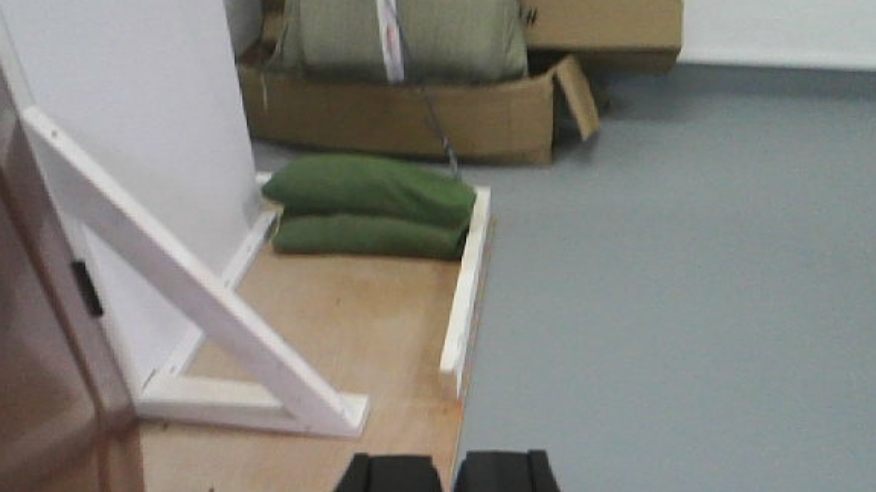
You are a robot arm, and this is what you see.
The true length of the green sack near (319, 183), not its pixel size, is 0.45 meters.
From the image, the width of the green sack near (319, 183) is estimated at 0.13 meters.
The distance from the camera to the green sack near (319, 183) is 1.66 meters.
